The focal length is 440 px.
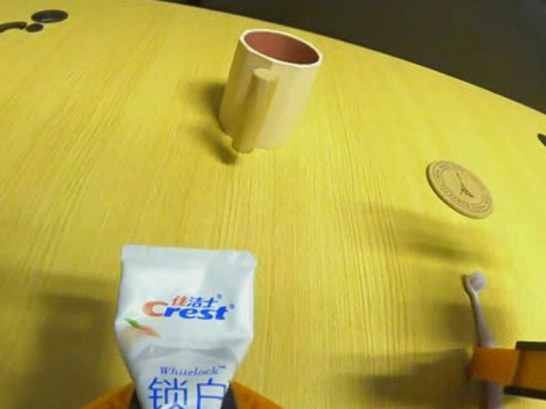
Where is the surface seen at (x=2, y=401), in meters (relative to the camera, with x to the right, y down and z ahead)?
(-0.143, 0.127, 0.182)

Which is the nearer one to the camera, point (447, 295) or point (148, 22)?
point (447, 295)

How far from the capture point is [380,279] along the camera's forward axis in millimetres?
334

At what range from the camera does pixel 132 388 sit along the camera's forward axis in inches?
5.12

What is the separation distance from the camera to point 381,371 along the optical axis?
0.899 ft

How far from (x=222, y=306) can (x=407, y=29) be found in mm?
639

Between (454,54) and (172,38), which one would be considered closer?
(172,38)

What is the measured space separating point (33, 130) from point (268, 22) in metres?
0.44

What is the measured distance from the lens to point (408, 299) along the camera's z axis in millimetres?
327

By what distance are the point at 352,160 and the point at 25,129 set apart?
1.049 feet

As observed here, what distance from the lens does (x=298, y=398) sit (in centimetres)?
24.3

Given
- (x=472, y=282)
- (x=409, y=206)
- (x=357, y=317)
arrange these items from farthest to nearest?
(x=409, y=206)
(x=472, y=282)
(x=357, y=317)

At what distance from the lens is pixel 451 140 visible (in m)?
0.54

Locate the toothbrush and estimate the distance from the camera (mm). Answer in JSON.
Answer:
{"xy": [485, 337], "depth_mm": 315}

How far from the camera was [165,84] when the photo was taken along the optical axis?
1.462ft

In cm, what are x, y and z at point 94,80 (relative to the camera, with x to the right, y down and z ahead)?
(-18.7, -15.3, 41.8)

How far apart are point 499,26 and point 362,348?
1.975 ft

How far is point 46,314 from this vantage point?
230mm
